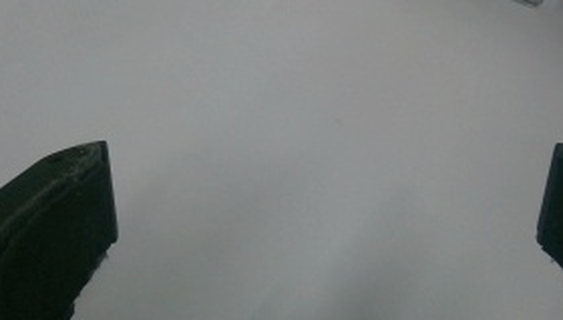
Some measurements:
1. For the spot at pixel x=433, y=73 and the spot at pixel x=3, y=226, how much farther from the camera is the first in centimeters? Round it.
My estimate is 19 cm.
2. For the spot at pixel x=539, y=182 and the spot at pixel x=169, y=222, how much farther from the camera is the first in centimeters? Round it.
My estimate is 4 cm.
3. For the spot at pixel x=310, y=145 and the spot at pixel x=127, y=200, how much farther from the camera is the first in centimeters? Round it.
My estimate is 3 cm.
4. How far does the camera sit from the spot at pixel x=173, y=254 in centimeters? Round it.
It's roughly 16 cm from the lens.
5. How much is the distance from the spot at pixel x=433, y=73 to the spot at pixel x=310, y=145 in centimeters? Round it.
Looks like 10 cm.
